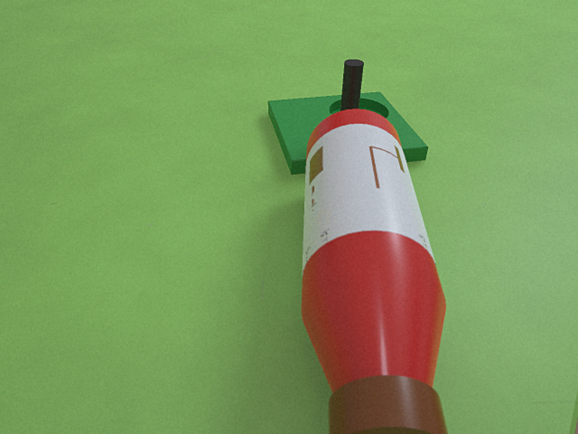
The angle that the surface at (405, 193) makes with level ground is 37 degrees.
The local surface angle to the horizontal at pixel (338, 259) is 33 degrees.
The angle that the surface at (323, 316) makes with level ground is 60 degrees.
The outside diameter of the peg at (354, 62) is 1.0 cm.
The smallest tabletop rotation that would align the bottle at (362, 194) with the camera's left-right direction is 87 degrees.
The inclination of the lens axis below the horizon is 39 degrees.
